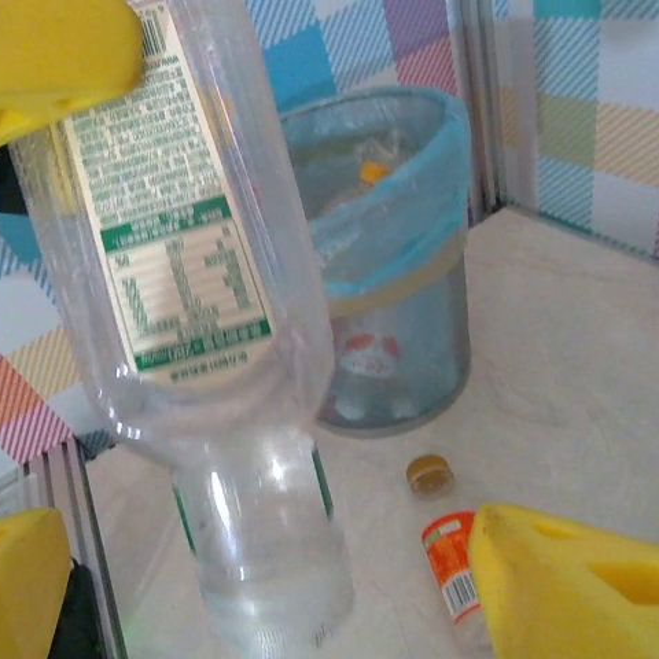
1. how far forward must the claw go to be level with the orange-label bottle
~23.9 cm
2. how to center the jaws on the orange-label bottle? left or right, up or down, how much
right 14.5 cm, down 25.7 cm
